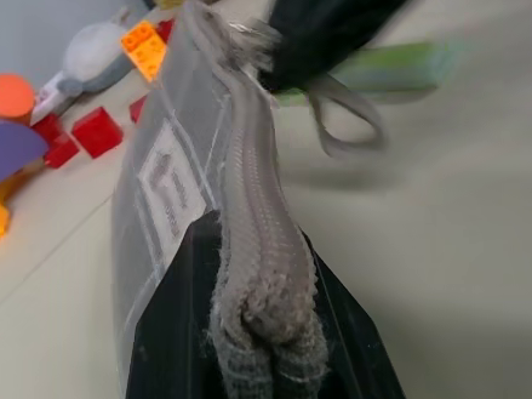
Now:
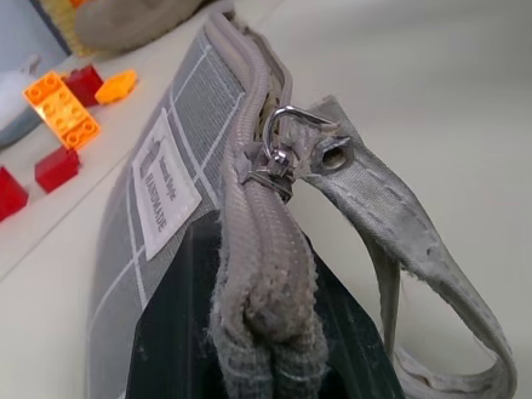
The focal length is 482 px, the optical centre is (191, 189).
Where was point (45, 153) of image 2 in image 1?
[138, 96]
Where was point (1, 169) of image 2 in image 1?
[101, 109]
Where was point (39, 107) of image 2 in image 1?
[133, 54]
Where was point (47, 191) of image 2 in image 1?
hidden
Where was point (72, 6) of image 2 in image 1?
out of view
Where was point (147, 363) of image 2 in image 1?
on the gripper
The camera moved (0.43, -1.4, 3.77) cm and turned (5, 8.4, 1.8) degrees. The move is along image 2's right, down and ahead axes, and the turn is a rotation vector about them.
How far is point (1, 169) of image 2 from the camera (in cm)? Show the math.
In image 1: (101, 109)
Lens distortion: small
Without the rotation = (101, 109) rotated by (-5, -8.4, -1.8) degrees = (25, 154)
Disparity in x = 25 - 1 = 24 px
Pixels from centre = 25 - 191 = -166 px
Depth = (focal length × move right - pixels from centre × move ahead) / disparity = (482 × 0.43 - (-166) × 3.77) / 24 = (207.26 - (-625.82)) / 24 = 833.08 / 24 = 34.7 cm
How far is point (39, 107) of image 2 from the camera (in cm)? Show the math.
In image 1: (133, 54)
Lens distortion: small
Without the rotation = (133, 54) rotated by (-5, -8.4, -1.8) degrees = (58, 98)
Disparity in x = 58 - 39 = 19 px
Pixels from centre = 58 - 191 = -133 px
Depth = (focal length × move right - pixels from centre × move ahead) / disparity = (482 × 0.43 - (-133) × 3.77) / 19 = (207.26 - (-501.41)) / 19 = 708.67 / 19 = 37.3 cm
